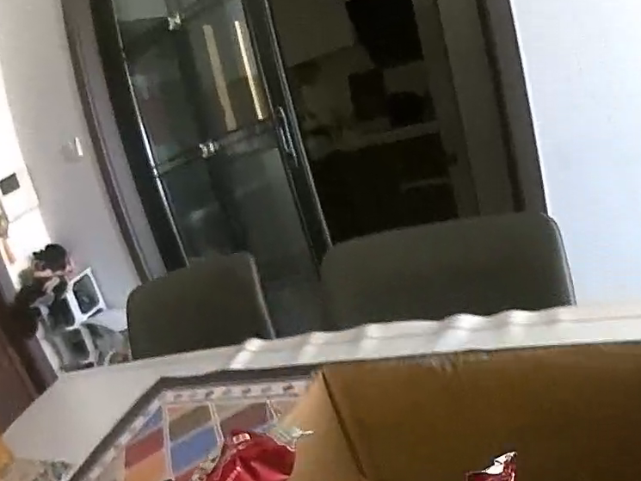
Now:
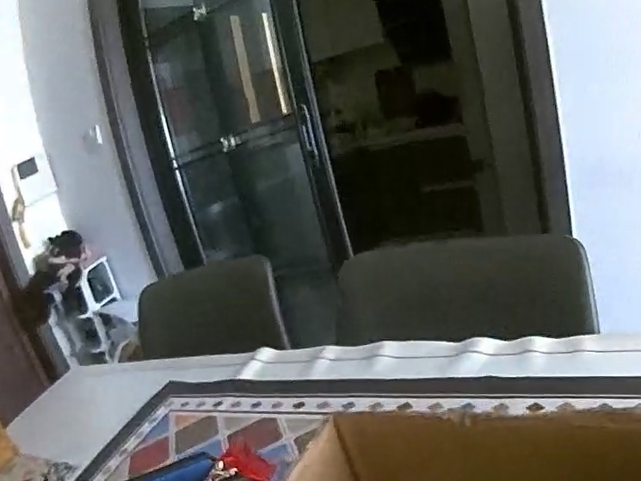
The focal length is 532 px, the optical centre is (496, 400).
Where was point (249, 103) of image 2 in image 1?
[225, 110]
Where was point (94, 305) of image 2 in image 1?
[81, 316]
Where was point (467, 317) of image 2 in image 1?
[447, 296]
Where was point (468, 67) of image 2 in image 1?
[439, 63]
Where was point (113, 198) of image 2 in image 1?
[95, 209]
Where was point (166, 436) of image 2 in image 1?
[160, 427]
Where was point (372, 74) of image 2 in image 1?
[345, 77]
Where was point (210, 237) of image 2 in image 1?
[192, 243]
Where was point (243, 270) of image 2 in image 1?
[227, 267]
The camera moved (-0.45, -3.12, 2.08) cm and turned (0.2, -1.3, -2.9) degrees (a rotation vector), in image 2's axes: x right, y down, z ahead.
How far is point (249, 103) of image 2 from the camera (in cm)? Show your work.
Same point in image 1: (225, 110)
Lens distortion: too large to triangulate
Estimated depth ~ 139.2 cm
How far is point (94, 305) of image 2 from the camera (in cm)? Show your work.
Same point in image 1: (81, 316)
Lens distortion: too large to triangulate
Estimated depth ~ 166.0 cm
